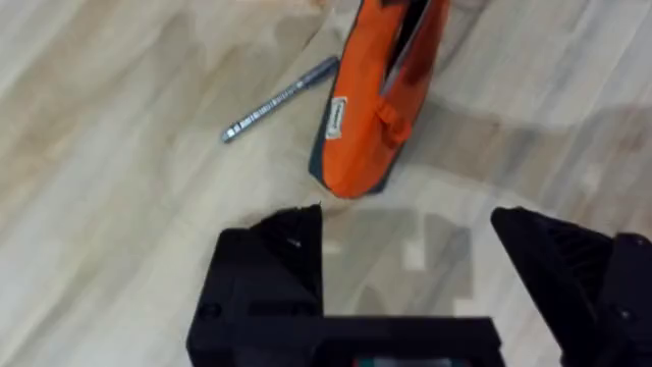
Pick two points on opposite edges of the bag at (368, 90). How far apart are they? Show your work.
Actual size: about 7.9 cm
Opposite edges: (334, 80), (421, 106)
Size in the image = sqrt((421 - 334)^2 + (106 - 80)^2) = 91 px
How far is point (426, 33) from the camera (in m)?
0.288
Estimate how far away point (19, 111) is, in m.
0.375
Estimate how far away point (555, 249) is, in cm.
15.2
